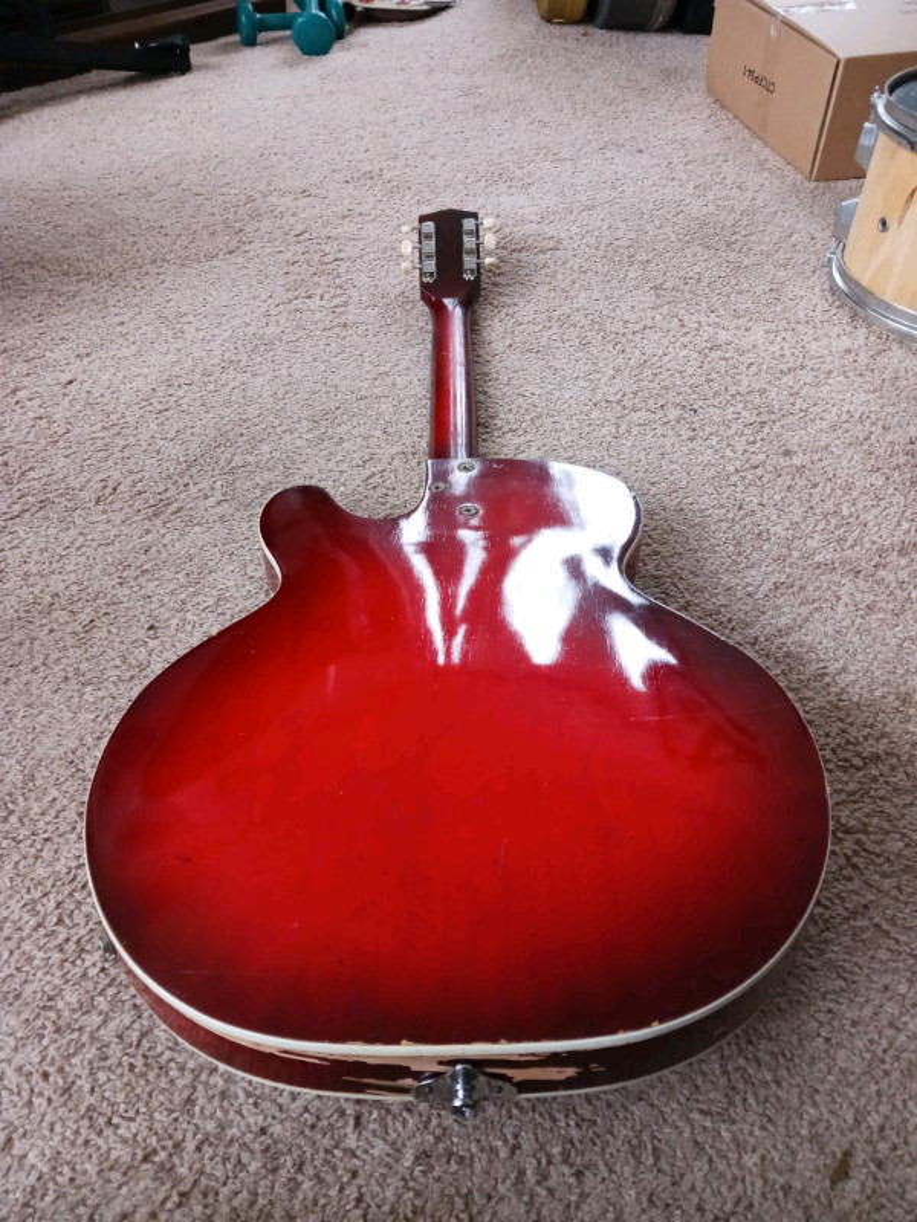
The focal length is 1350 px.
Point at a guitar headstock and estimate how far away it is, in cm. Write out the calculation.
Location: (450, 254)
Edge pixels: (421, 295), (476, 213)
Apparent span = √((476 - 421)² + (295 - 213)²) = 99 px
Physical span ≈ 11.5 cm
Depth = focal length × physical span / apparent span = 1350 × 11.5 / 99 = 156.8 cm
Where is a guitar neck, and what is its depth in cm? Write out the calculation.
Location: (451, 321)
Edge pixels: (448, 208), (451, 455)
Apparent span = √((451 - 448)² + (455 - 208)²) = 247 px
Physical span ≈ 28.0 cm
Depth = focal length × physical span / apparent span = 1350 × 28.0 / 247 = 153.0 cm
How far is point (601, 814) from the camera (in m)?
0.930
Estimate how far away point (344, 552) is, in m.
1.129
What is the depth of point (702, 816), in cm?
92.9
